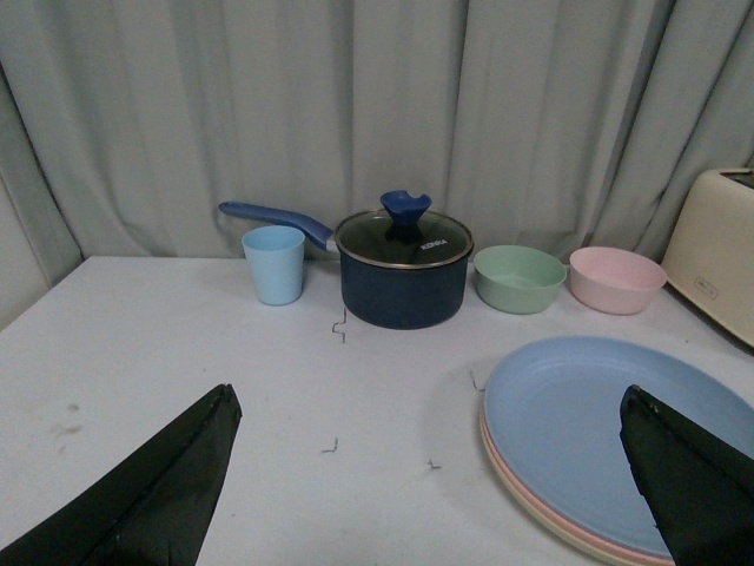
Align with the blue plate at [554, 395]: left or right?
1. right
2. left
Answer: 1. right
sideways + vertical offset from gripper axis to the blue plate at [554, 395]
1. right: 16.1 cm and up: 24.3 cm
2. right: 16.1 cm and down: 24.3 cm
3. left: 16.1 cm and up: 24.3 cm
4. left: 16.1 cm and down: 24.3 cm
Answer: 2. right: 16.1 cm and down: 24.3 cm
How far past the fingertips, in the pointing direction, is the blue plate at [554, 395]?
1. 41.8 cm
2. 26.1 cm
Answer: 2. 26.1 cm
